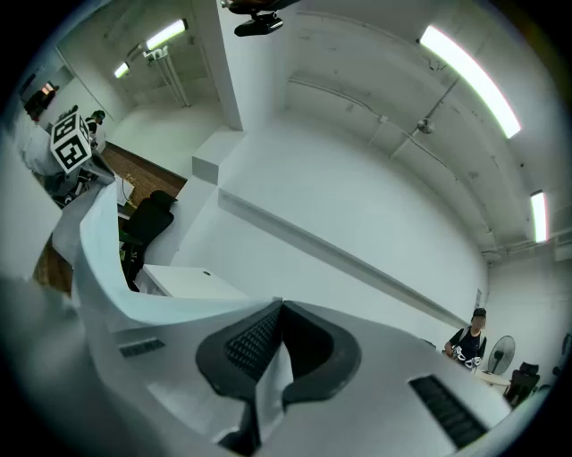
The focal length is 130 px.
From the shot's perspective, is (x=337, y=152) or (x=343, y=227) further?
(x=337, y=152)

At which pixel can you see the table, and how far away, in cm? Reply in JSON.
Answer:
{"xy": [182, 280], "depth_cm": 63.6}

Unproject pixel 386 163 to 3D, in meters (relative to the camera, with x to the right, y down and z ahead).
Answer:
(1.339, -0.905, 1.438)

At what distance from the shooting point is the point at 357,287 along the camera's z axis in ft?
4.010

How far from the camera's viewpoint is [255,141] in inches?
55.66

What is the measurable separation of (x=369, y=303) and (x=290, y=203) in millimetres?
1315

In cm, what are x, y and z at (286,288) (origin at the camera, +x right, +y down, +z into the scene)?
(0.8, 53.2, 120.3)

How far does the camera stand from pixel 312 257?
1283 mm

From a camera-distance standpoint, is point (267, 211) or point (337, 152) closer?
point (267, 211)

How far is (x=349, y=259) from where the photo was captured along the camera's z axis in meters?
1.283

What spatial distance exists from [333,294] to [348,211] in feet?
2.716

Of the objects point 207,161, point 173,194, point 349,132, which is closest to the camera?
point 207,161

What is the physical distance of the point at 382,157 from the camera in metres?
1.462

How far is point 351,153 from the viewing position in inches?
56.45

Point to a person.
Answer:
[466, 344]

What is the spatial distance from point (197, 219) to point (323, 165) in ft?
4.612

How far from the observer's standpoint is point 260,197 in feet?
4.040

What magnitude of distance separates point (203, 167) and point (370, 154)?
199.0 cm

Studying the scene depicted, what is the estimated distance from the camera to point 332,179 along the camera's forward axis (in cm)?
131.6
